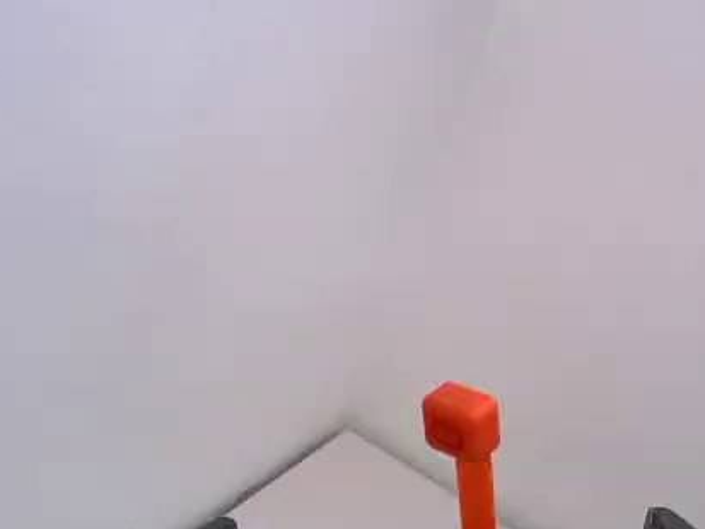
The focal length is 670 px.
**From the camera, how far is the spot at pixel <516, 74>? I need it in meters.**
About 0.853 meters from the camera.

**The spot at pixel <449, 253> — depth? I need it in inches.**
About 36.8 inches.

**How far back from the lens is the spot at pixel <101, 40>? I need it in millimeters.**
Depth: 428 millimeters.

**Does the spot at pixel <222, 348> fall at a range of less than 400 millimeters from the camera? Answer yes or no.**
no

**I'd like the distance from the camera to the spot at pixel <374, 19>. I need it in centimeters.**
Looks like 65.8 centimeters.

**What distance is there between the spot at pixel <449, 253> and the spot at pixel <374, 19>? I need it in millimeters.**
approx 372 millimeters

